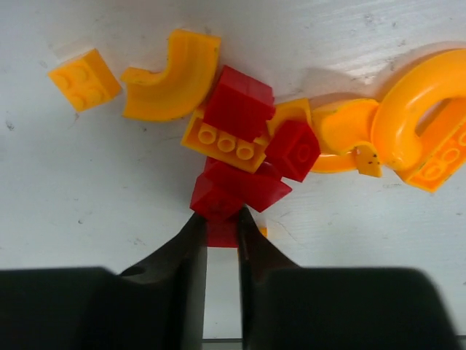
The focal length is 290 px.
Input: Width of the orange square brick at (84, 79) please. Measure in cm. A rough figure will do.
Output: Approx. 2 cm
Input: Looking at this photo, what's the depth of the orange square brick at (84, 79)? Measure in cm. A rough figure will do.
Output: Approx. 10 cm
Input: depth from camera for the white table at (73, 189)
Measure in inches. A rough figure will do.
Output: Approx. 6 in
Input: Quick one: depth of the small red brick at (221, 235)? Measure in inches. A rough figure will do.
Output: Approx. 5 in
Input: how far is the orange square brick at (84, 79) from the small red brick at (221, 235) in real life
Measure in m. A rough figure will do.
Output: Approx. 0.08 m
